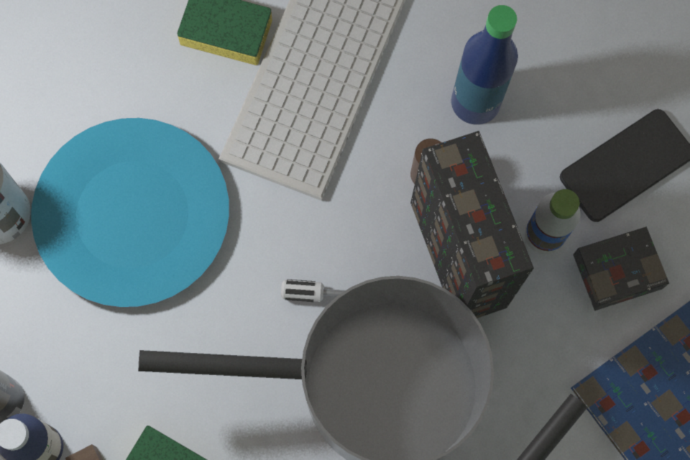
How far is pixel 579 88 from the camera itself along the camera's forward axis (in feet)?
4.94

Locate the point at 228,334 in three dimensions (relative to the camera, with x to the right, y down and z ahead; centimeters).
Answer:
(-13.2, 11.9, 141.7)

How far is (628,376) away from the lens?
1397mm

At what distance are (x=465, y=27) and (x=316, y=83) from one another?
199mm

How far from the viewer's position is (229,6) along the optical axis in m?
1.49

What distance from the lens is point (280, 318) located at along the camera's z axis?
1423 mm

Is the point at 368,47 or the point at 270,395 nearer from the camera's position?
the point at 270,395

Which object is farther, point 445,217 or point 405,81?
point 405,81

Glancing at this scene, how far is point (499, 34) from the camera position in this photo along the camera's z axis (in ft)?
4.20

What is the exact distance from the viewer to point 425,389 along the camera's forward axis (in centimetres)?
140.0

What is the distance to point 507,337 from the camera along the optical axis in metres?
1.42

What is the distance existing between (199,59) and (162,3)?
0.287 ft

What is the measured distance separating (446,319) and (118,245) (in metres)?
0.39

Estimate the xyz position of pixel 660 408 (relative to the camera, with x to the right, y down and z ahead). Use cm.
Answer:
(35.2, 19.9, 138.8)

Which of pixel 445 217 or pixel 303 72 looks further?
pixel 303 72

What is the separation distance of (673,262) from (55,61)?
771 millimetres

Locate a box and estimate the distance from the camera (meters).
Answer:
(469,225), 1.255 meters

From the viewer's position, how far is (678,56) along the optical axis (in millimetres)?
1518
